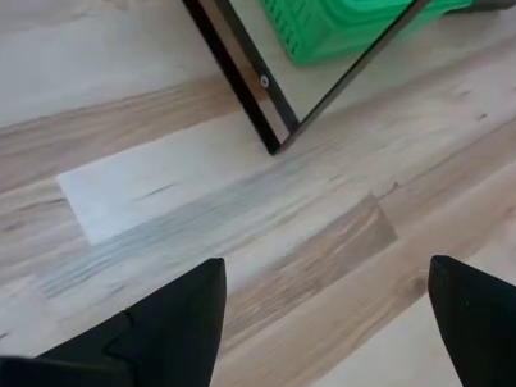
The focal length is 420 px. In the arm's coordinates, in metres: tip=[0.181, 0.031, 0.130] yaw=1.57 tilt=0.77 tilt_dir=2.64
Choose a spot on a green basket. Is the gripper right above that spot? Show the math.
Green basket: pixel (362, 7)
Going straight down, the gripper lands at: (199, 307)
Offset right in the picture ≈ 0.041 m
Offset up in the picture ≈ 0.131 m
Picture right, in the arm's axes = (cos(yaw), sin(yaw)) = (cos(1.57), sin(1.57)) = (0.001, 1.000)
Picture up, in the arm's axes = (-sin(yaw), cos(yaw)) = (-1.000, 0.001)
Move = offset right * picture right + offset up * picture up = 0.041 * (0.001, 1.000) + 0.131 * (-1.000, 0.001) = (-0.131, 0.041) m
Target = tip + move = (0.181, 0.031) + (-0.131, 0.041) = (0.050, 0.072) m
Length of the move = sqrt((-0.131)^2 + 0.041^2) = 0.137 m
Lined up (within 0.02 m)? 0.137 >= 0.02, so no
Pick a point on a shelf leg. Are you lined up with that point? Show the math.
Shelf leg: pixel (223, 54)
Going straight down, the gripper lands at: (199, 307)
Offset right in the picture ≈ 0.005 m
Offset up in the picture ≈ 0.172 m
Picture right, in the arm's axes = (cos(yaw), sin(yaw)) = (cos(1.57), sin(1.57)) = (0.001, 1.000)
Picture up, in the arm's axes = (-sin(yaw), cos(yaw)) = (-1.000, 0.001)
Move = offset right * picture right + offset up * picture up = 0.005 * (0.001, 1.000) + 0.172 * (-1.000, 0.001) = (-0.172, 0.005) m
Target = tip + move = (0.181, 0.031) + (-0.172, 0.005) = (0.009, 0.036) m
Length of the move = sqrt((-0.172)^2 + 0.005^2) = 0.172 m
Lined up (within 0.02 m)? 0.172 >= 0.02, so no
